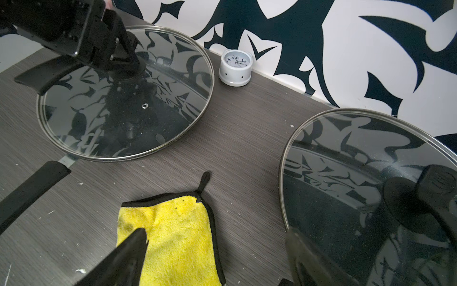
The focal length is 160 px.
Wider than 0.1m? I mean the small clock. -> No.
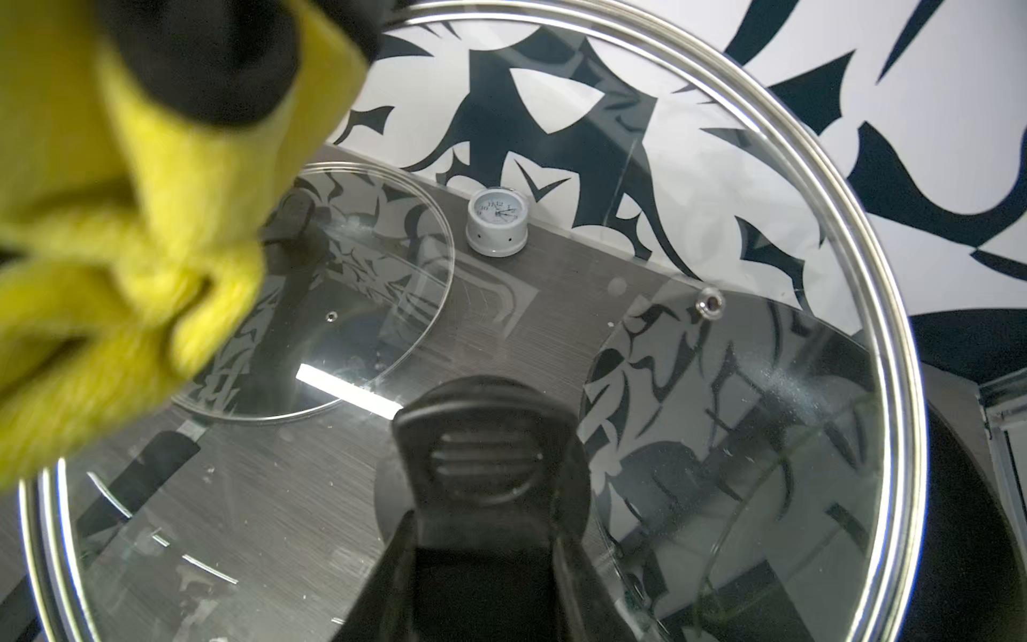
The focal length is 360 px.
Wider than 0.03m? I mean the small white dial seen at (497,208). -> Yes.
